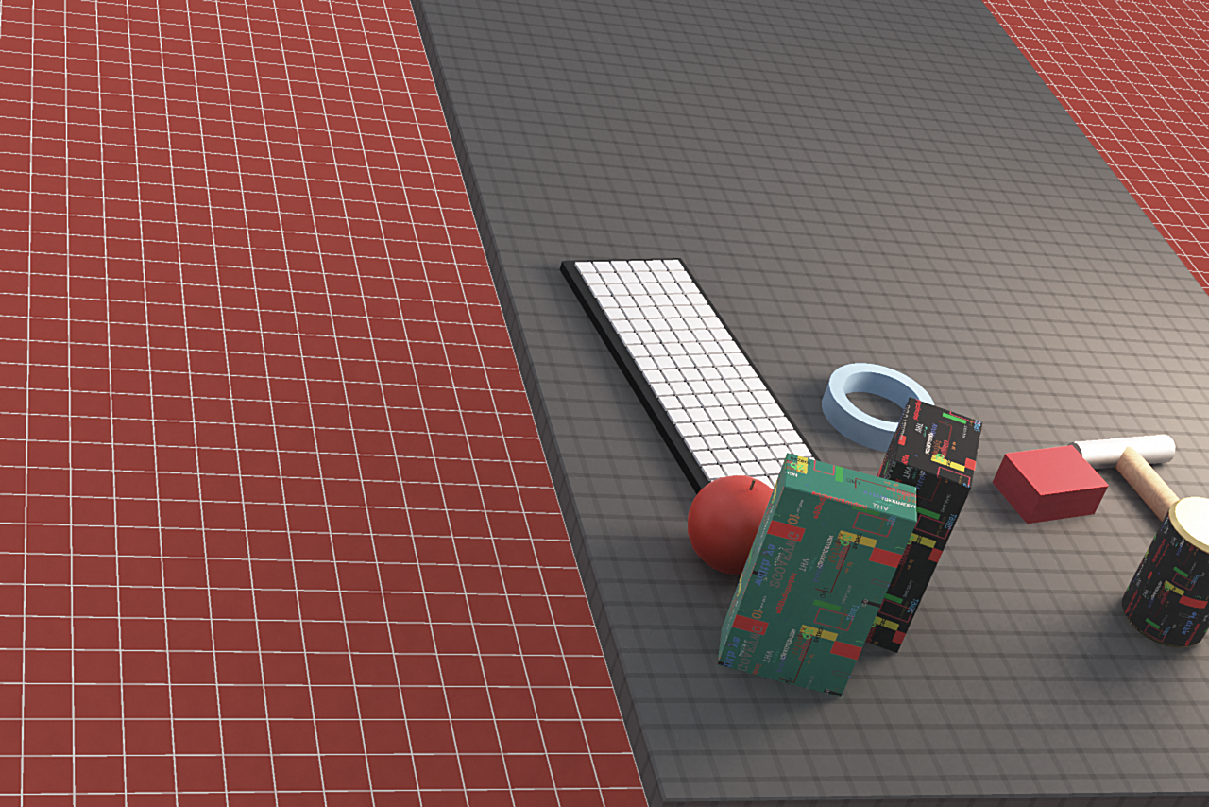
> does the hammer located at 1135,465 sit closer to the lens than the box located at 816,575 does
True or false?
False.
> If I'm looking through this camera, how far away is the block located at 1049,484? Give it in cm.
Around 174cm.
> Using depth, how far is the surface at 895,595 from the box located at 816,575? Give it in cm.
Around 12cm.
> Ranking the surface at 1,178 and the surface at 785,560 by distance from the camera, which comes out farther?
The surface at 1,178.
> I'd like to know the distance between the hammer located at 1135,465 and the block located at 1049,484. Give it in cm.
Around 13cm.
